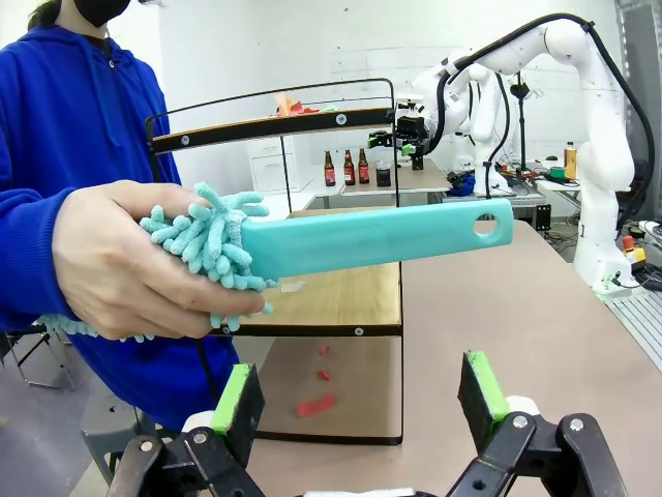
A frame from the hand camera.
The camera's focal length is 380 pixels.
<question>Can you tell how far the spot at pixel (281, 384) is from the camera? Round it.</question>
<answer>That's 49 centimetres.</answer>
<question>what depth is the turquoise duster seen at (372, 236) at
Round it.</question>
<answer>It's roughly 18 centimetres from the lens.</answer>
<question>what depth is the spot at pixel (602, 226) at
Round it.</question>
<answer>Estimated at 80 centimetres.</answer>
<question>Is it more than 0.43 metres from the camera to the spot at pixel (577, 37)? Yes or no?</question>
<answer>yes</answer>
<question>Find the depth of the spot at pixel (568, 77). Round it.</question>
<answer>The spot at pixel (568, 77) sits about 267 centimetres away.</answer>
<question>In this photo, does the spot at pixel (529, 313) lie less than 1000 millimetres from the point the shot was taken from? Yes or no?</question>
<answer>yes</answer>
